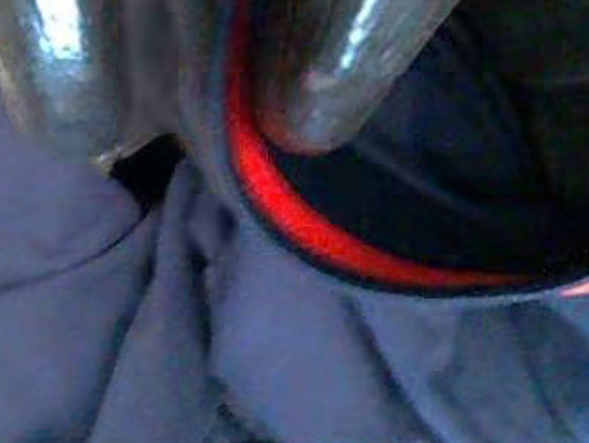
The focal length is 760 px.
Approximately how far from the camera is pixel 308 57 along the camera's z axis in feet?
0.252

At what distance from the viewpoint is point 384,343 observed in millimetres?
183

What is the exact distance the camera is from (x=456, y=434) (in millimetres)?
190

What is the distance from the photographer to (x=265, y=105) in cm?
8.7

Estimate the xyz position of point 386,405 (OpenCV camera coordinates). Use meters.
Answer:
(0.022, 0.045, 0.194)

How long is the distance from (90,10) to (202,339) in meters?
0.136

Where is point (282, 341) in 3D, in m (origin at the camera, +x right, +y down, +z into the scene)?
(-0.004, 0.028, 0.184)

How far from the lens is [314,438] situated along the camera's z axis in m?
0.196

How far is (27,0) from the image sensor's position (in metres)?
0.058

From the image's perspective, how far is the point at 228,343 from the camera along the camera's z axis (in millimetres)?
184

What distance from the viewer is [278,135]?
0.281ft

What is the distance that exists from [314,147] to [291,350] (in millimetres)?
106

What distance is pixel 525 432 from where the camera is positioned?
0.628 ft

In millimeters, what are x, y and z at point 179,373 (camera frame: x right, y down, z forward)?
(-28, 37, 184)

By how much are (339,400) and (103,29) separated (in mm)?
145
